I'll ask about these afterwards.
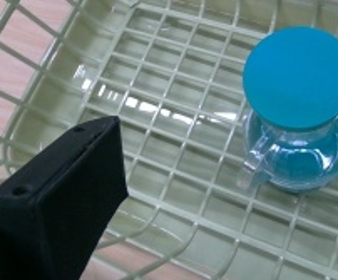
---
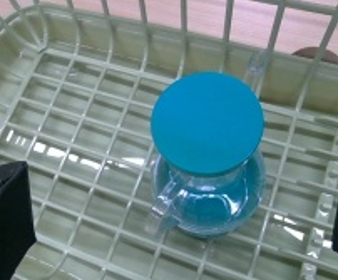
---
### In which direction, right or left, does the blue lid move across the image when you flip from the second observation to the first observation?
Right.

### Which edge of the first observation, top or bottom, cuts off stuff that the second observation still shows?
Top.

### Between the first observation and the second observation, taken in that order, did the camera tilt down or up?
Up.

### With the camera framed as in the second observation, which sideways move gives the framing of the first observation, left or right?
Left.

